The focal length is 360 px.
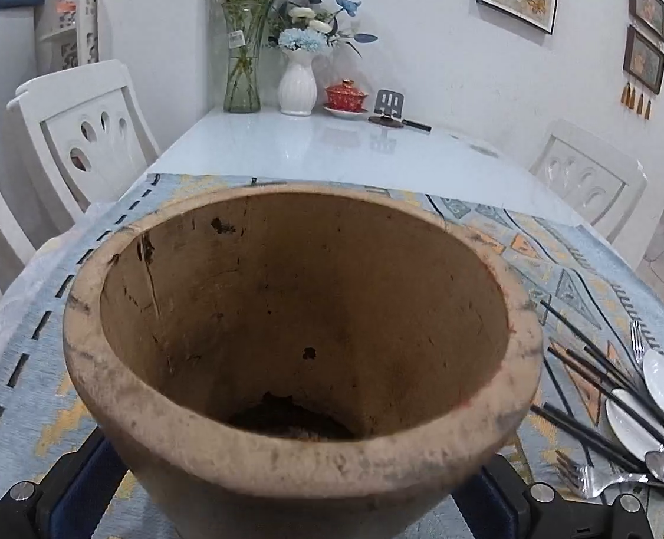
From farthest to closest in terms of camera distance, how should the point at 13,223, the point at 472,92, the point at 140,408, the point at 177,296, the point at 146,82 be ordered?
the point at 472,92, the point at 146,82, the point at 13,223, the point at 177,296, the point at 140,408

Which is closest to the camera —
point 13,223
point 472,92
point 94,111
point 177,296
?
point 177,296

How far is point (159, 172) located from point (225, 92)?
478mm

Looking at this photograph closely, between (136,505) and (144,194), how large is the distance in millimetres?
350

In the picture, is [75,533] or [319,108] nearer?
[75,533]

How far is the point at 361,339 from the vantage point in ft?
0.40

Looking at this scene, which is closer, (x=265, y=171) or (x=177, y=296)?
(x=177, y=296)

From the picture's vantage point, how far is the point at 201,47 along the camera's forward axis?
681 millimetres

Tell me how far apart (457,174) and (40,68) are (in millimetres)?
1163

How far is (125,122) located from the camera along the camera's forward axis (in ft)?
1.88

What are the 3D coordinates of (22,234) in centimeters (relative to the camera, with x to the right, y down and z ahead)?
(-31.1, -4.8, 26.9)

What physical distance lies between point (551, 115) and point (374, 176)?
88.3 cm

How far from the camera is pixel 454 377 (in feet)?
0.29

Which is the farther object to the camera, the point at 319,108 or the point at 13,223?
the point at 319,108

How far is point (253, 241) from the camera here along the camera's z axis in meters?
0.11

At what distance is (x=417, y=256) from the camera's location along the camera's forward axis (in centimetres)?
10.3

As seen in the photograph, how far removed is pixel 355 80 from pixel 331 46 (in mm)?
136

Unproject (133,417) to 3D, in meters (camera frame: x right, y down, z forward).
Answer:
(-0.026, 0.020, 0.040)

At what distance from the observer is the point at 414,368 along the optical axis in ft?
0.35

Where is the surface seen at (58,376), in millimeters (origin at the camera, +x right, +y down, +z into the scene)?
(-155, 58, 157)

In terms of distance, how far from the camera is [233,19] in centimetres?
69.4

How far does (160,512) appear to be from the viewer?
116 mm

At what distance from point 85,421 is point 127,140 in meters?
0.60
